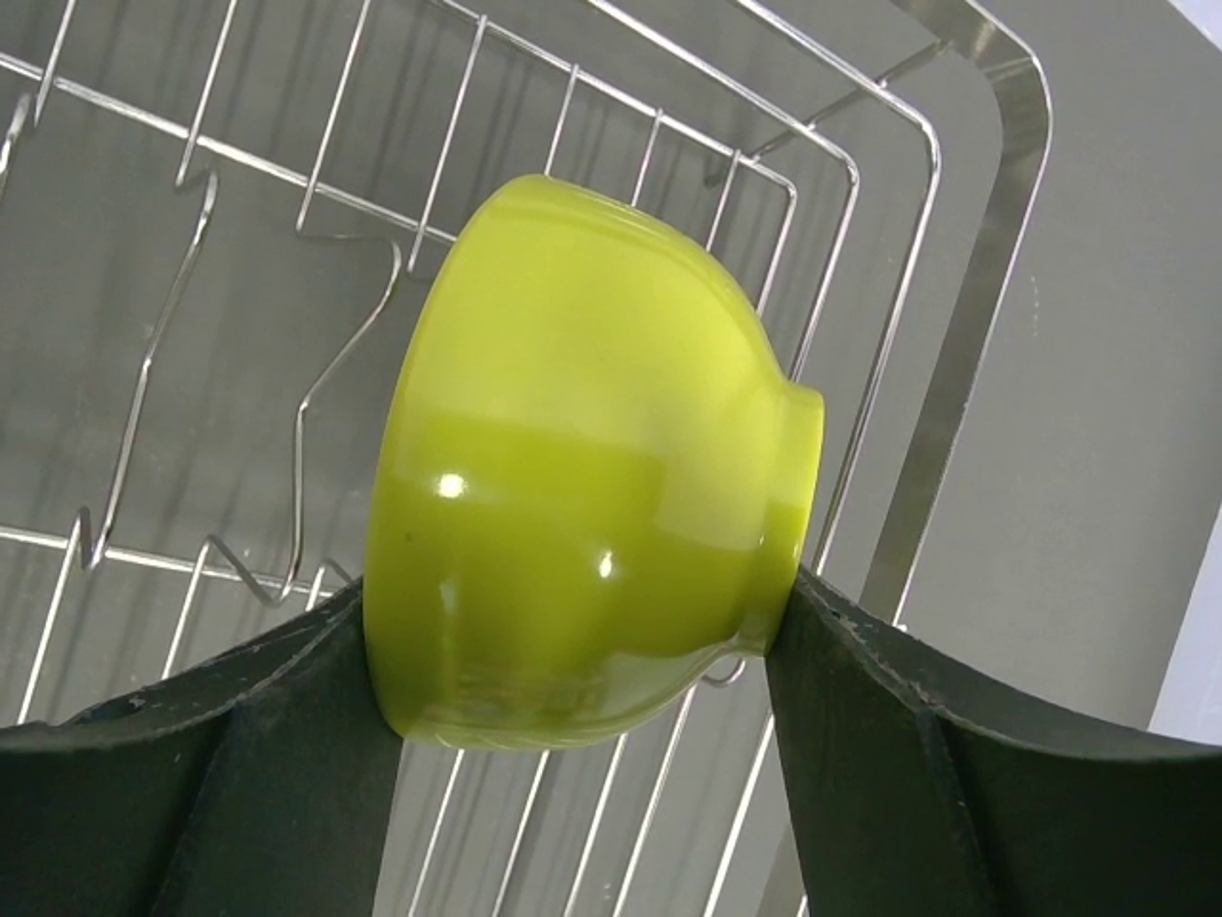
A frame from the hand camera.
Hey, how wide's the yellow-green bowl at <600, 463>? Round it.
Approximately 7cm

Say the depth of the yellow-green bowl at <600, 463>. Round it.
Approximately 11cm

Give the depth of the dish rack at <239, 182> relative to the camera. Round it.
Approximately 21cm

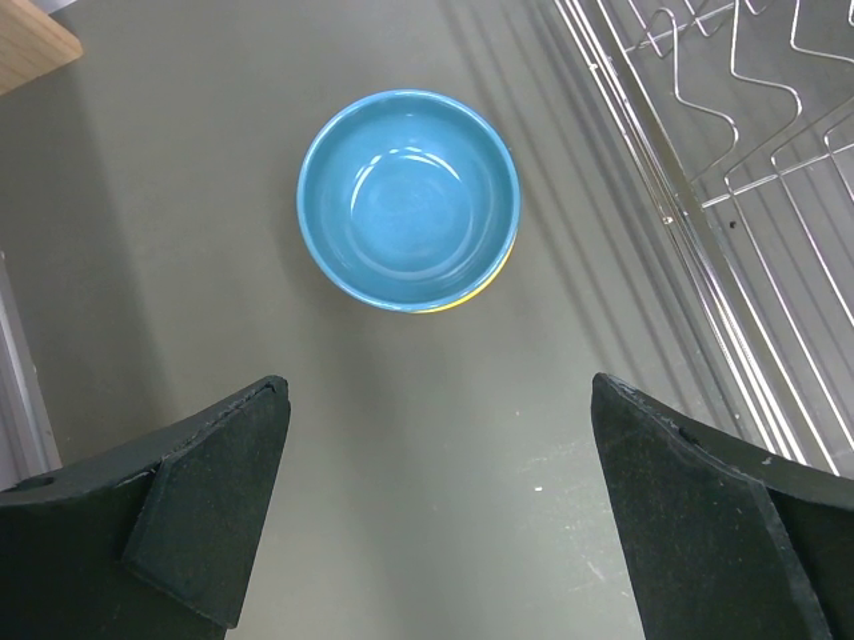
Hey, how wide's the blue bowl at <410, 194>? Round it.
Approximately 12cm

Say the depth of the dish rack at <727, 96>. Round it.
Approximately 34cm

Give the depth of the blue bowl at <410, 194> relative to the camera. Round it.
Approximately 31cm

